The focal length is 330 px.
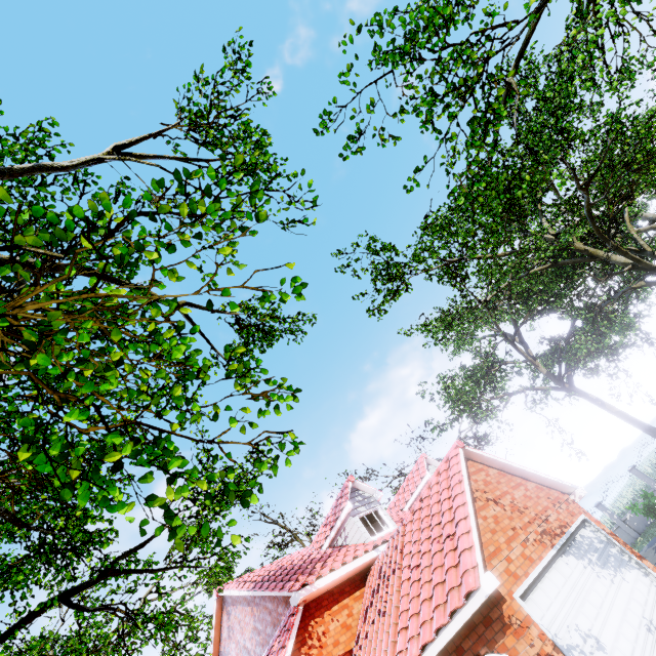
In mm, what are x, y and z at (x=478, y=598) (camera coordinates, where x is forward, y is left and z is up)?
(5688, -2604, -4683)

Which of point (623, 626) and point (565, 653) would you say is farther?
point (623, 626)

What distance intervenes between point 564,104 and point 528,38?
4.07m

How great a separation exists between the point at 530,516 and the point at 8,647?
1204 centimetres

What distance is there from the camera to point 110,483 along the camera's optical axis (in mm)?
3146

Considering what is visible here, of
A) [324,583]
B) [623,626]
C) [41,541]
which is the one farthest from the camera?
[324,583]

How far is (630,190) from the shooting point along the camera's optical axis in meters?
16.9

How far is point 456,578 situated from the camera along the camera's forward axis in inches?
251

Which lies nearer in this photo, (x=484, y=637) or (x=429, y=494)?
(x=484, y=637)

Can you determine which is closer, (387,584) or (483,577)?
(483,577)

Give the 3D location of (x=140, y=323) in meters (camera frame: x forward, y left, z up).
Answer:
(7.67, 4.38, 0.11)

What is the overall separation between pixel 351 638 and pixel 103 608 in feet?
22.8

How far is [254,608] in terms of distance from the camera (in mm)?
12078

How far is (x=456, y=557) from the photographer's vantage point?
6762mm

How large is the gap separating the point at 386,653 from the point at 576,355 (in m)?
17.6

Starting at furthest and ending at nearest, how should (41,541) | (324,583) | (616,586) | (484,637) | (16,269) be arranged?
1. (324,583)
2. (41,541)
3. (616,586)
4. (484,637)
5. (16,269)

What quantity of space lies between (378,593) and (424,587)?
3561 mm

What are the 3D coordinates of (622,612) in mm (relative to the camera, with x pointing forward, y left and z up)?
(6918, -6215, -5999)

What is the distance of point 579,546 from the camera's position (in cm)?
830

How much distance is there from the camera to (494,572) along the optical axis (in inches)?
253

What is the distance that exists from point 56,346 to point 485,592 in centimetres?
731

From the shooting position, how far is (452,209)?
13086 millimetres

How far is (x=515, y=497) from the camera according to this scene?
8930 millimetres
